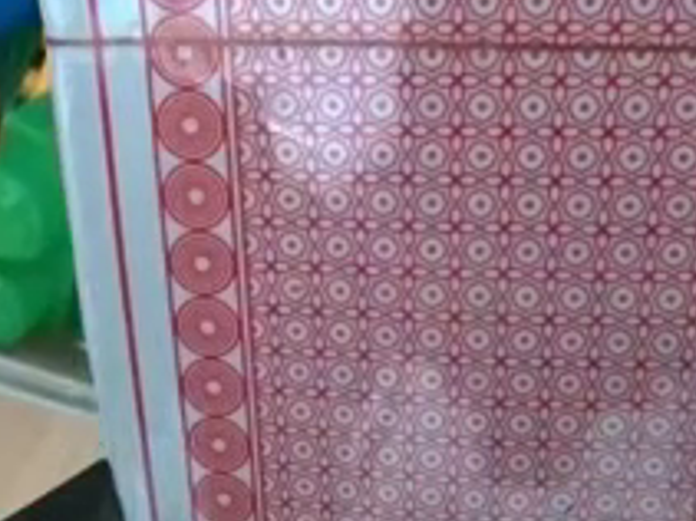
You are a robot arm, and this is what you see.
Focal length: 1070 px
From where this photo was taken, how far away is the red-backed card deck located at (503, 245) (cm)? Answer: 8.3 cm
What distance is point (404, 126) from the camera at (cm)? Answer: 8.1 cm
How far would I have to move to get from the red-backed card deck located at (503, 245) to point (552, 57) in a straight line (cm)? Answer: 1.5 cm
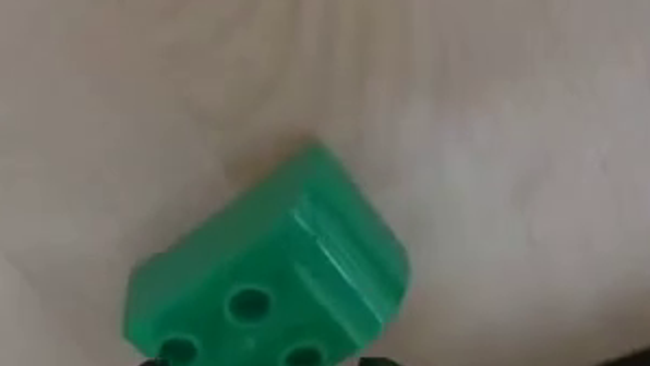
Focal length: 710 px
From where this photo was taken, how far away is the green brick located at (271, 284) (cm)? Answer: 12.1 cm
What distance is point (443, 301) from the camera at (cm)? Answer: 15.6 cm
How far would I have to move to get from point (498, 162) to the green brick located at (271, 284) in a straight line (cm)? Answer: 5.2 cm
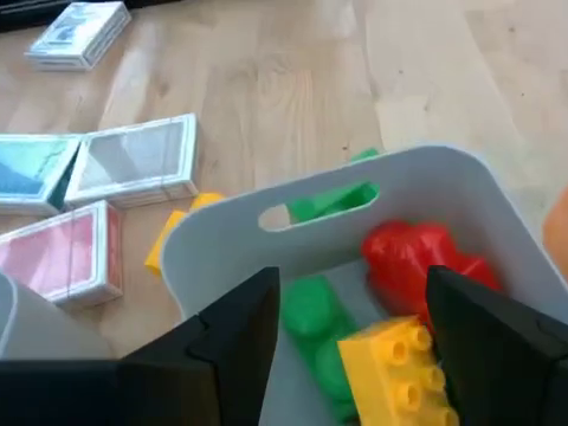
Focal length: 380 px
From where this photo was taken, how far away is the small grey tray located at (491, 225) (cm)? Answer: 14.8 cm
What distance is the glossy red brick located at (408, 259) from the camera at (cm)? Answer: 14.9 cm
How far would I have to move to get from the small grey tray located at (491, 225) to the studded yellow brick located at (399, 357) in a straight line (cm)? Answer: 6.5 cm
